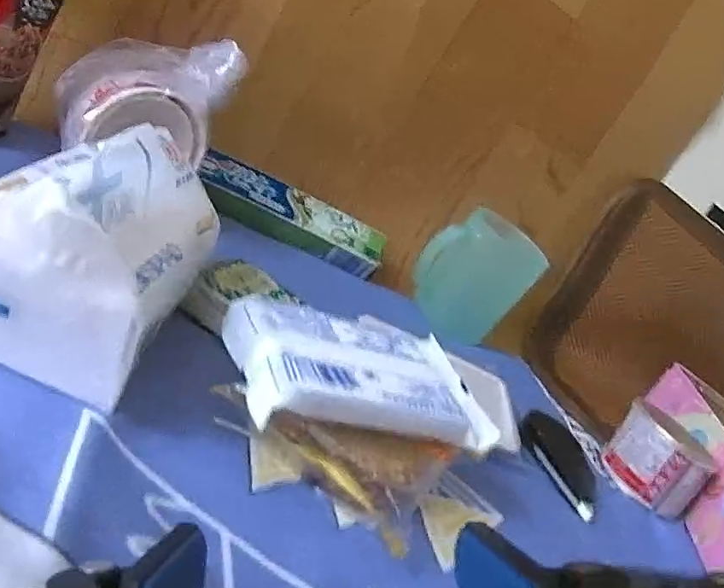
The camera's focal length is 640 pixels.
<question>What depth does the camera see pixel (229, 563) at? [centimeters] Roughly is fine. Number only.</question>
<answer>18</answer>
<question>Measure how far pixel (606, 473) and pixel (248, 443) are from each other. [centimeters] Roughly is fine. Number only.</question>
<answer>30</answer>
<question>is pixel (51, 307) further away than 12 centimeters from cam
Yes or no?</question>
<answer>Yes</answer>
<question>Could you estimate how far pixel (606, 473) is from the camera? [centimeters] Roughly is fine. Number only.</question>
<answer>43</answer>
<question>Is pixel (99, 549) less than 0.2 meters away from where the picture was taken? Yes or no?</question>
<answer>Yes</answer>
